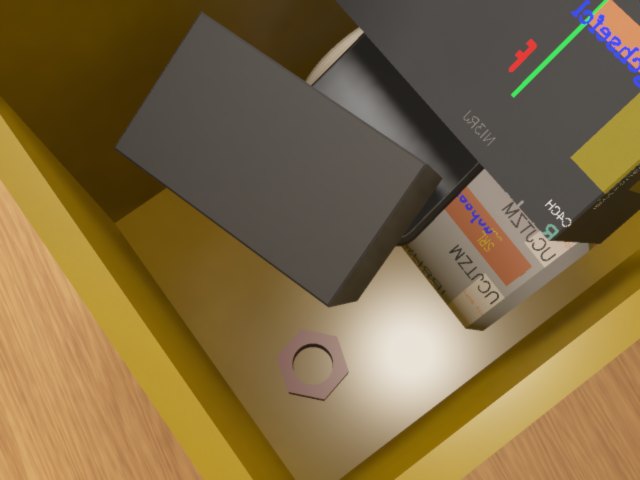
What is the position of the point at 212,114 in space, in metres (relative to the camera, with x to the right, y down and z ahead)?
(-0.036, -0.042, 0.286)

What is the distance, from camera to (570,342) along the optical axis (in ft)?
0.758

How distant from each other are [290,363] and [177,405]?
0.668 ft

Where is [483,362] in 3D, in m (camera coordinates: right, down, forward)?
(0.085, 0.064, 0.445)

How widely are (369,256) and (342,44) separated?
158mm

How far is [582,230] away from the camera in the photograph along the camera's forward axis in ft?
0.953

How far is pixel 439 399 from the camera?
440mm

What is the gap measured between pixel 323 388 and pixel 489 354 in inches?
3.56

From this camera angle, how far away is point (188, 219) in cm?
46.3

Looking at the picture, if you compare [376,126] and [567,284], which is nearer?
[376,126]

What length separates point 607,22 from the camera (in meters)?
0.267

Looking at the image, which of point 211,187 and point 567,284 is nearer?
point 211,187

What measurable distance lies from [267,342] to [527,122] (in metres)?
0.214

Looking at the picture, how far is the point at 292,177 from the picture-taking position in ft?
0.915

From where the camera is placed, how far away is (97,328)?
45.2 centimetres

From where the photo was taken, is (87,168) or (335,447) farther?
(335,447)

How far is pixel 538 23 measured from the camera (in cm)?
27.8
